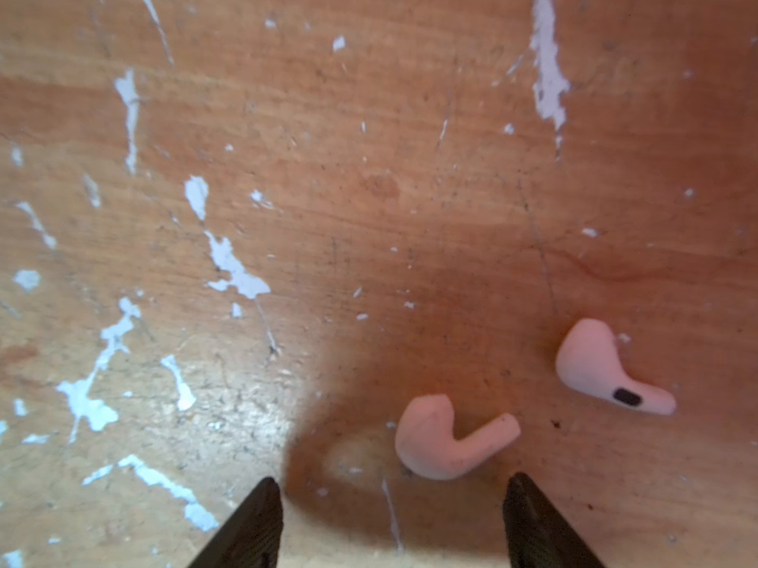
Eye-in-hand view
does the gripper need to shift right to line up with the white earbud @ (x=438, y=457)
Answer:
Yes.
